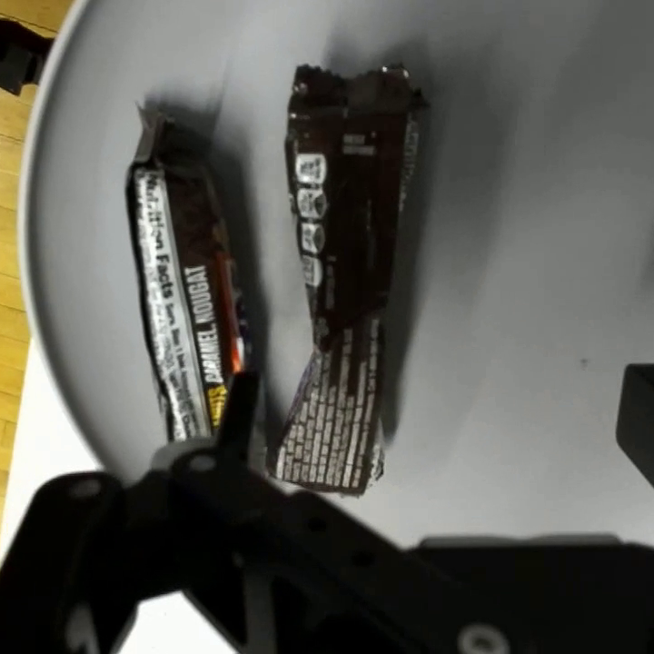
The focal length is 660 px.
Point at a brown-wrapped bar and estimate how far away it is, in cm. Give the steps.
Position in the image: (192, 305)
Endpoints: (139, 279), (233, 264)
Apparent span = sqrt((233 - 139)^2 + (279 - 264)^2) = 95 px
Real span: about 2.5 cm
Distance from the camera = focal length * real span / apparent span = 660 * 2.5 / 95 = 17.4 cm
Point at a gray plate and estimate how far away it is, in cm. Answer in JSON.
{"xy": [649, 223], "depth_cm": 19.3}
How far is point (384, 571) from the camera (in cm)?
8.0
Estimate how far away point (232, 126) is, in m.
0.186
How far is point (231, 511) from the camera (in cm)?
9.8
